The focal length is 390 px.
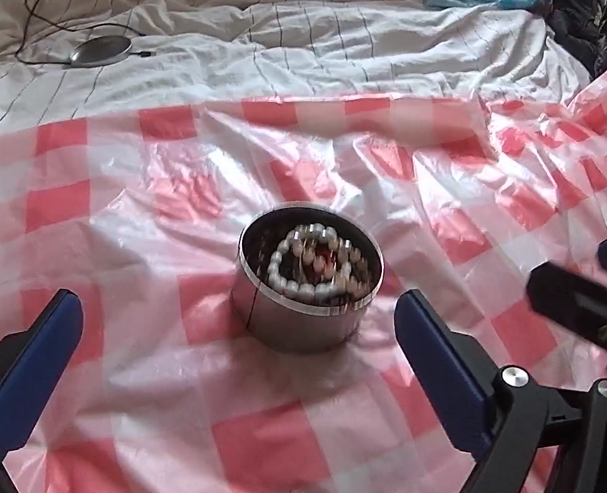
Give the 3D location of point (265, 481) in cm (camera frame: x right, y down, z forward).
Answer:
(-1.5, 13.6, 19.5)

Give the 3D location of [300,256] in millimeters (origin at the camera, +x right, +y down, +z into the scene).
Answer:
(-2, 7, 258)

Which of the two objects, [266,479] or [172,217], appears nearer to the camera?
[266,479]

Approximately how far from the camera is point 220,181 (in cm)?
34.3

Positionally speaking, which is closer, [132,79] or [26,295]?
[26,295]

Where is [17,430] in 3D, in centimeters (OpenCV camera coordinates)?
(-6.0, 4.5, 6.3)

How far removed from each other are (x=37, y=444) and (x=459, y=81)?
28.51 inches

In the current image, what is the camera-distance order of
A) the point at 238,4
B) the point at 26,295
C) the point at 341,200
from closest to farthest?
the point at 26,295, the point at 341,200, the point at 238,4

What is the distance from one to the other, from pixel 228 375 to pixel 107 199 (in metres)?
0.167

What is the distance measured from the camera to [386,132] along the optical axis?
430 mm

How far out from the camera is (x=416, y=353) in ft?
0.351

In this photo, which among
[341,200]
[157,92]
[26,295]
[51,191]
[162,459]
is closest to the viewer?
[162,459]

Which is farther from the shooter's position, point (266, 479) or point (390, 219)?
point (390, 219)

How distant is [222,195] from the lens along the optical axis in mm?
332

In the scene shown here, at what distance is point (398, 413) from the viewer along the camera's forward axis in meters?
0.233

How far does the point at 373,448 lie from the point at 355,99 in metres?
0.357

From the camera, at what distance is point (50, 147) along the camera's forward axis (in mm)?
310

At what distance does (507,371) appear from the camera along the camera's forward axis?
7.8 centimetres

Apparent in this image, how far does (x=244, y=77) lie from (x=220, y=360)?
1.337 feet

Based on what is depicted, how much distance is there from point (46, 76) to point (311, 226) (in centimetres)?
44.1

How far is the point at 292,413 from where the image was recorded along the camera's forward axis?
0.734 feet

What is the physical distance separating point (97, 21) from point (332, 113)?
0.462 m

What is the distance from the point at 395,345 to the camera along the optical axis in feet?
0.876
